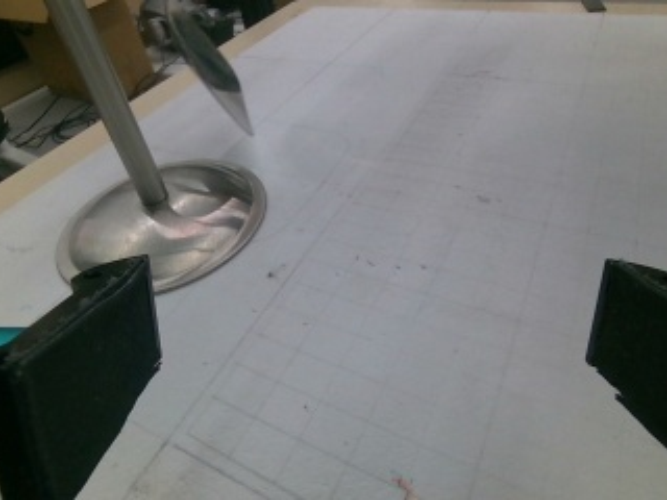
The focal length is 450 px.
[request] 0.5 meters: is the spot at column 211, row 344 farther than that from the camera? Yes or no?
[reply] no
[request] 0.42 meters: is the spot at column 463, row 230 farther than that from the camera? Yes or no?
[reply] no
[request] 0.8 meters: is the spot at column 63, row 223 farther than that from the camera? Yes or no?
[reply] no
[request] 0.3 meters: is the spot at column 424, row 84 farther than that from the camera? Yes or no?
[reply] yes
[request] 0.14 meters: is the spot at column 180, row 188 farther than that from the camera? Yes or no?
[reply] yes
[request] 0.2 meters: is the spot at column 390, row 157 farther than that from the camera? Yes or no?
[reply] yes
